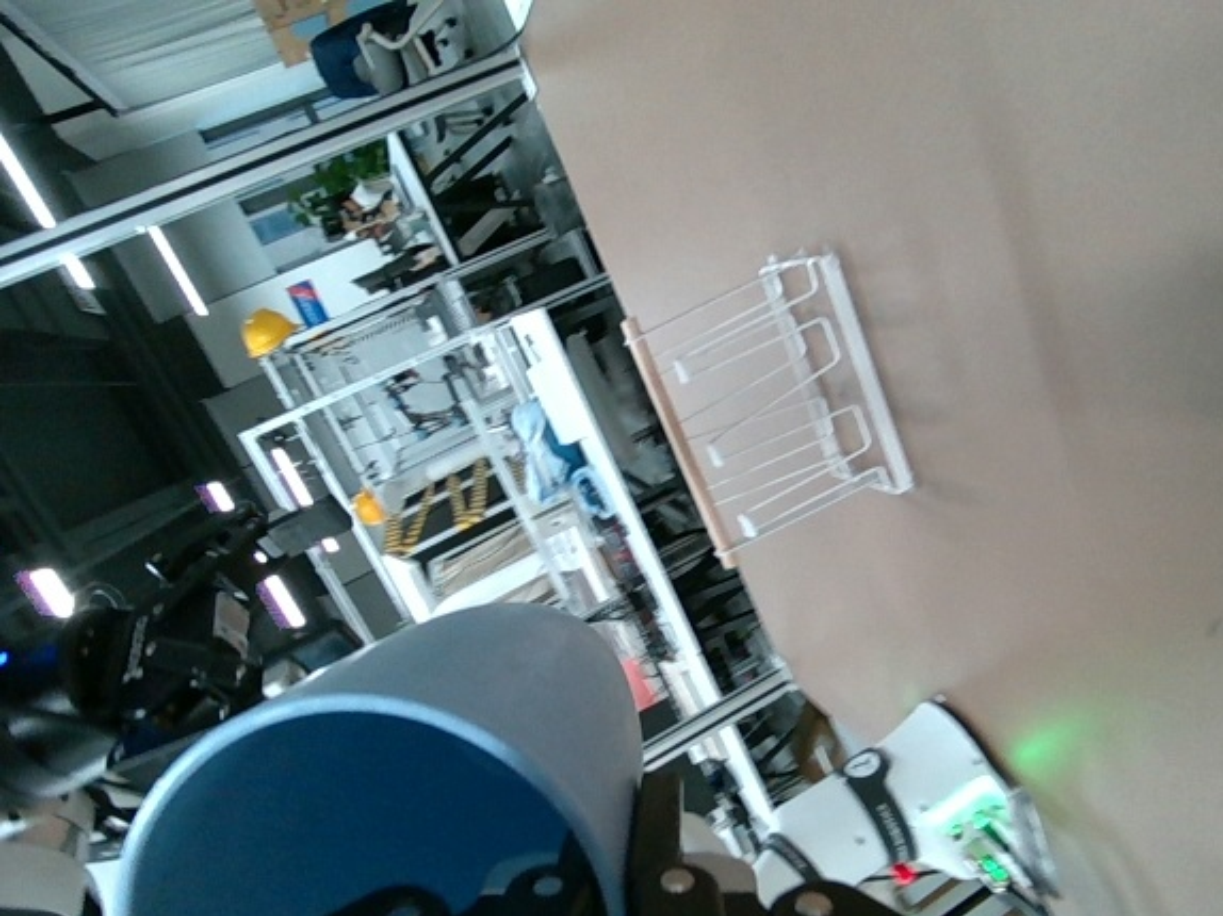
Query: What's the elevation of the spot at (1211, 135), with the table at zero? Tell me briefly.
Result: Its height is 0.0 inches.
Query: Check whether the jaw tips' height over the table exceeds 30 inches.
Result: no
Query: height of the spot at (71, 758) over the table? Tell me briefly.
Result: Its height is 23.5 inches.
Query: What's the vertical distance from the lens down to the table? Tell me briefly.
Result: The camera is at 13.5 inches.
